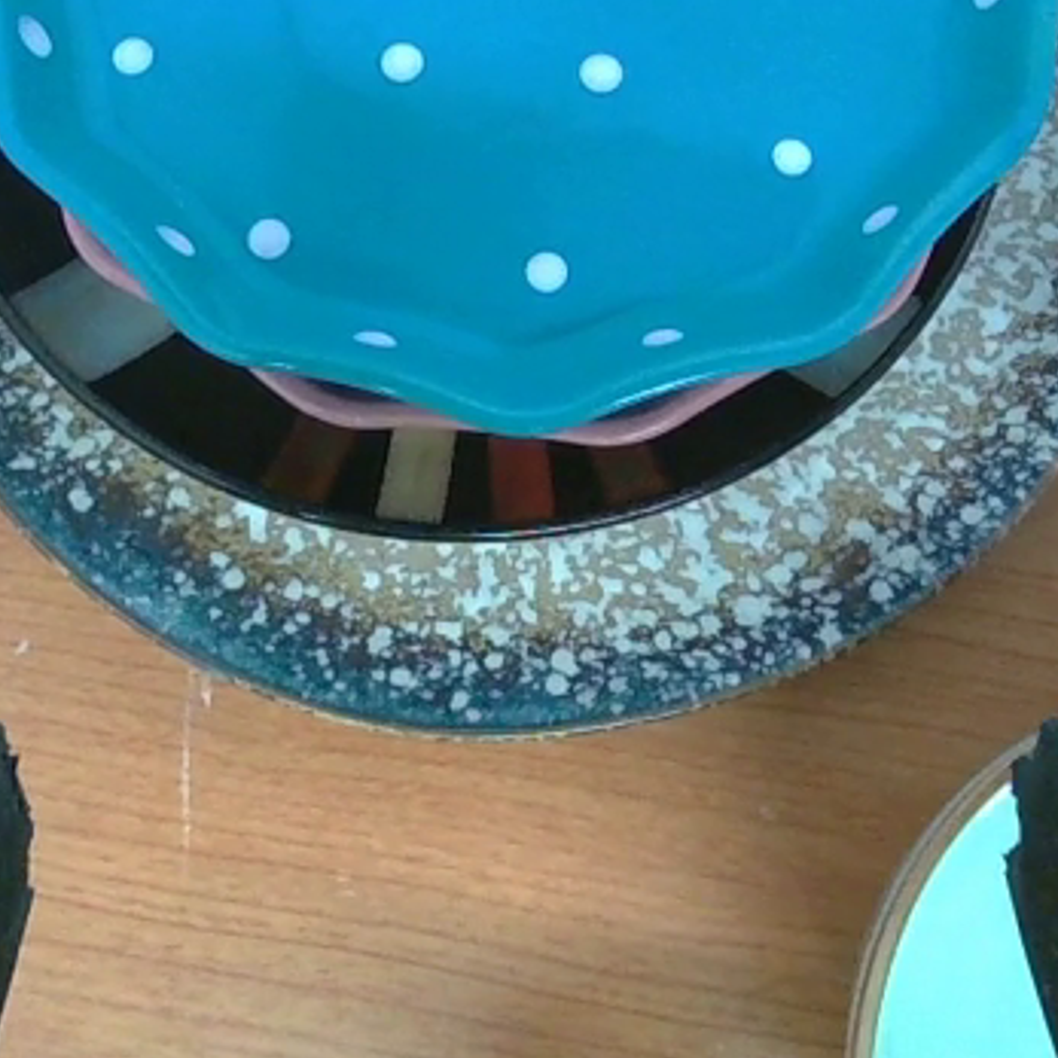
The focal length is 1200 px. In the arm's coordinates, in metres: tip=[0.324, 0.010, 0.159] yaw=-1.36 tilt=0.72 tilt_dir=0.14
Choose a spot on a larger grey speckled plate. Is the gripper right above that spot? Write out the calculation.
Larger grey speckled plate: pixel (693, 605)
Spot straight below the gripper: (470, 743)
Offset right in the picture ~ 0.043 m
Offset up in the picture ~ 0.026 m
Picture right, in the arm's axes = (cos(yaw), sin(yaw)) = (cos(-1.36), sin(-1.36)) = (0.209, -0.978)
Picture up, in the arm's axes = (-sin(yaw), cos(yaw)) = (0.978, 0.209)
Move = offset right * picture right + offset up * picture up = 0.043 * (0.209, -0.978) + 0.026 * (0.978, 0.209) = (0.034, -0.037) m
Goal = tip + move = (0.324, 0.010) + (0.034, -0.037) = (0.358, -0.027) m
Length of the move = sqrt(0.034**2 + (-0.037)**2) = 0.050 m
Lined up (within 0.02 m)? 0.050 >= 0.02, so no
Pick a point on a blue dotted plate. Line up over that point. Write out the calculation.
Blue dotted plate: pixel (522, 16)
Spot straight below the gripper: (470, 743)
Offset right in the picture ~ 0.008 m
Offset up in the picture ~ 0.126 m
Picture right, in the arm's axes = (cos(yaw), sin(yaw)) = (cos(-1.36), sin(-1.36)) = (0.209, -0.978)
Picture up, in the arm's axes = (-sin(yaw), cos(yaw)) = (0.978, 0.209)
Move = offset right * picture right + offset up * picture up = 0.008 * (0.209, -0.978) + 0.126 * (0.978, 0.209) = (0.125, 0.019) m
Goal = tip + move = (0.324, 0.010) + (0.125, 0.019) = (0.449, 0.029) m
Length of the move = sqrt(0.125**2 + 0.019**2) = 0.126 m
Lined up before moving (within 0.02 m)? 0.126 >= 0.02, so no
